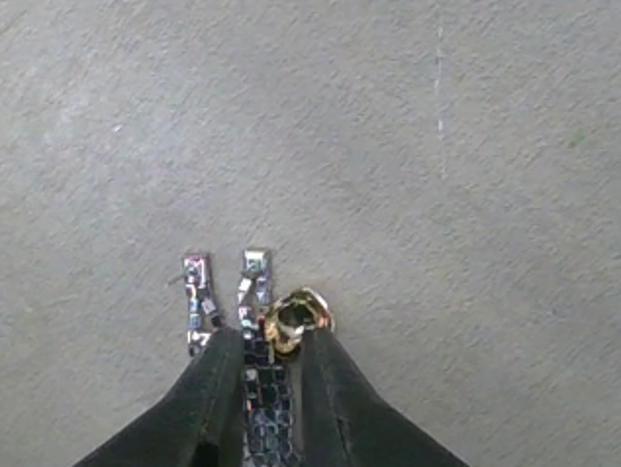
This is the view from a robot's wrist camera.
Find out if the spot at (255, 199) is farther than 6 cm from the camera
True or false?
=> true
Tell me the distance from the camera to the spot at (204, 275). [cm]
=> Close to 15.3 cm.
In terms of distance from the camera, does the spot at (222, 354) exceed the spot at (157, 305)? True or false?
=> false
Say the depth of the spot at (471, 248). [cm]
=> 14.4 cm.
